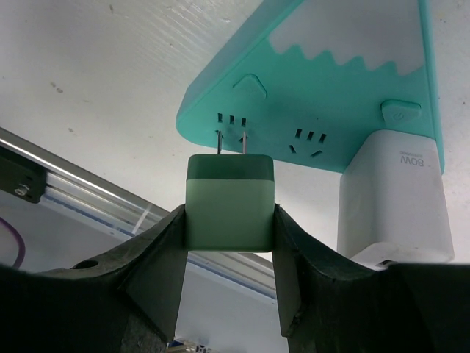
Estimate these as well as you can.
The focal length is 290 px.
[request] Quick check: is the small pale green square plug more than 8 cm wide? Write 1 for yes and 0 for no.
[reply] 0
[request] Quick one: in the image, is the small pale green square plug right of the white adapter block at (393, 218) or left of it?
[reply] left
